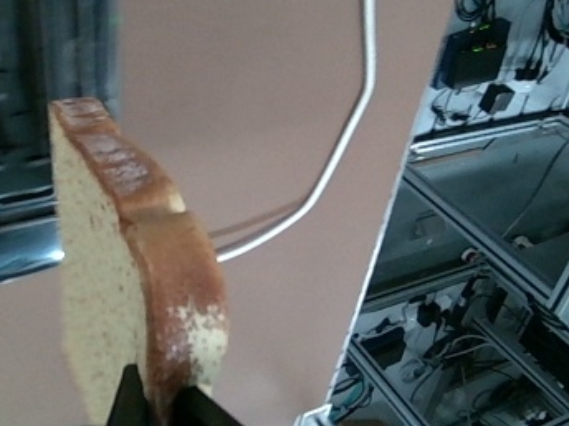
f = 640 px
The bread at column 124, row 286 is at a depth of 5.9in.
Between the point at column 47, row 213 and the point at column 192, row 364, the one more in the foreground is the point at column 192, row 364.
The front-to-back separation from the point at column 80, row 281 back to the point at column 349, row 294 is 26.1in.
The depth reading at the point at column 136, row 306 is 5.6in.
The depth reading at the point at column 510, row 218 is 98.4in.
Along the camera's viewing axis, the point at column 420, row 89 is 26.9in out.
